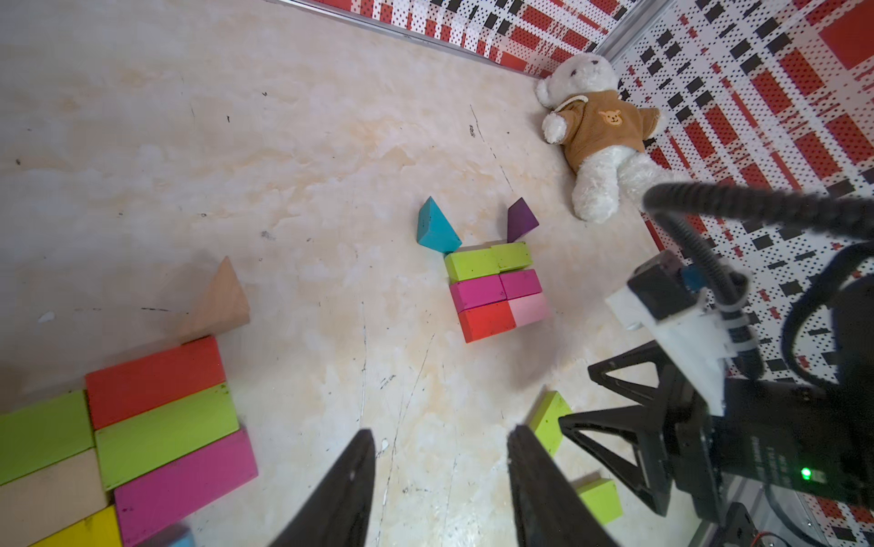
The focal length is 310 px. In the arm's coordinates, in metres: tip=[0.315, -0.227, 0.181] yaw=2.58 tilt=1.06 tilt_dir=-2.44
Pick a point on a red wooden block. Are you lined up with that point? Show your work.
Red wooden block: pixel (134, 386)
Where the gripper would land if lowered vertically: (334, 450)
Error right in the image ≈ -0.121 m
Error up in the image ≈ 0.029 m
Image right, in the arm's axes = (cos(yaw), sin(yaw)) = (cos(2.58), sin(2.58)) = (-0.846, 0.533)
Image up, in the arm's axes = (-sin(yaw), cos(yaw)) = (-0.533, -0.846)
Move = error right × image right + error up × image up = -0.121 × (-0.846, 0.533) + 0.029 × (-0.533, -0.846) = (0.087, -0.089) m
Goal = tip + move = (0.315, -0.227) + (0.087, -0.089) = (0.402, -0.316) m
Length of the move = √(0.087² + (-0.089)²) = 0.124 m
Lined up (within 0.02 m)? 0.124 ≥ 0.02, so no
